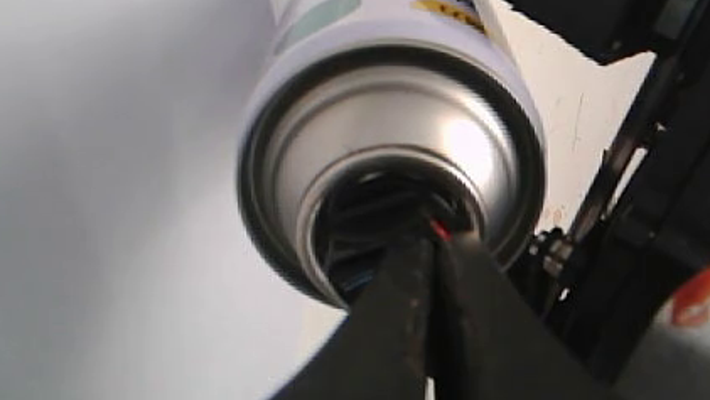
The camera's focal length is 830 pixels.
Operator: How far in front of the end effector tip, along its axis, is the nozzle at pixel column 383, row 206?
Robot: 0.021 metres
